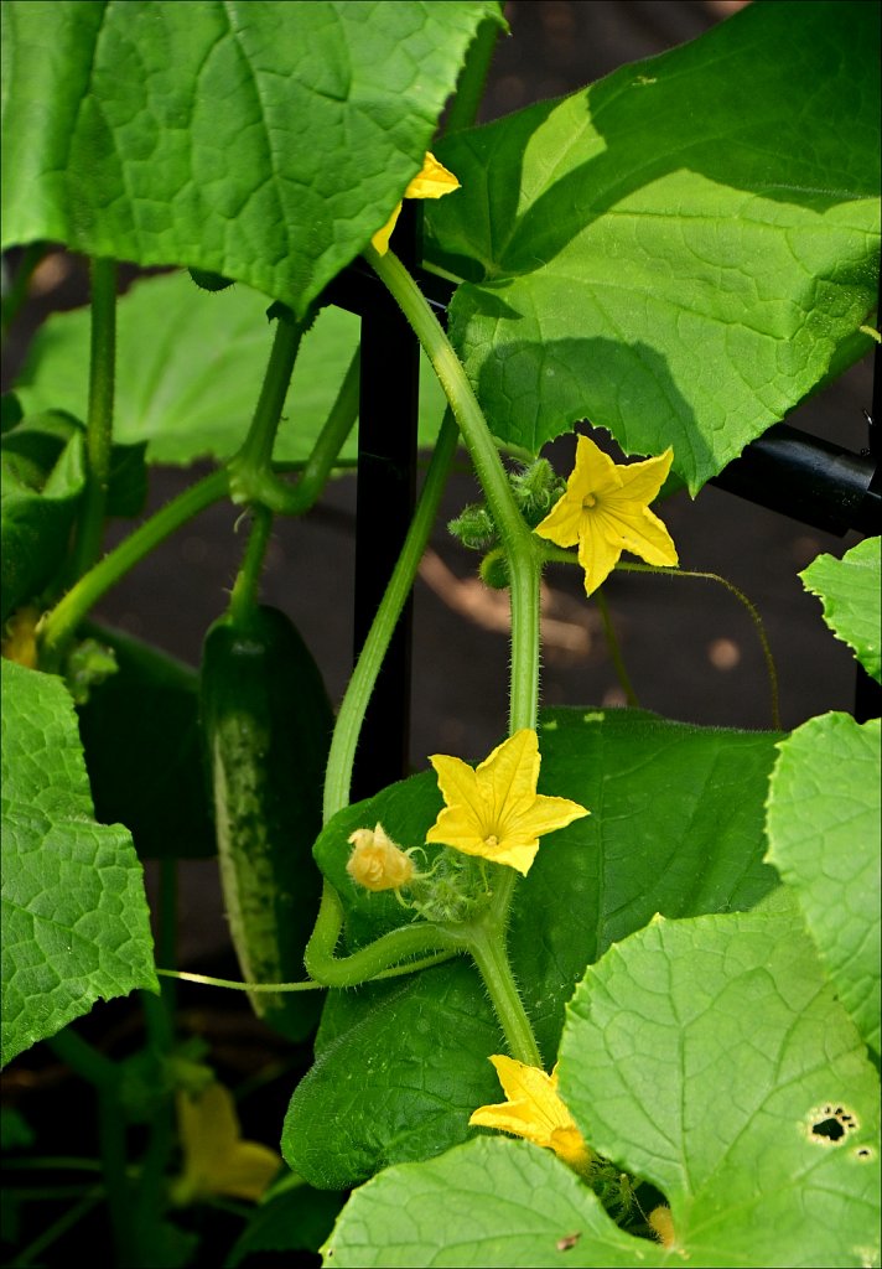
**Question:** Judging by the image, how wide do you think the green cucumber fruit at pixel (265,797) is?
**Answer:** 3.2 cm

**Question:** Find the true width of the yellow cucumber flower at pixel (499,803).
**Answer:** 3.2 cm

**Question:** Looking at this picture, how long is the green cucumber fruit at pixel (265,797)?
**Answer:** 13.3 cm

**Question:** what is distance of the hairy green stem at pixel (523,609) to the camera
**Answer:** 62.4 cm

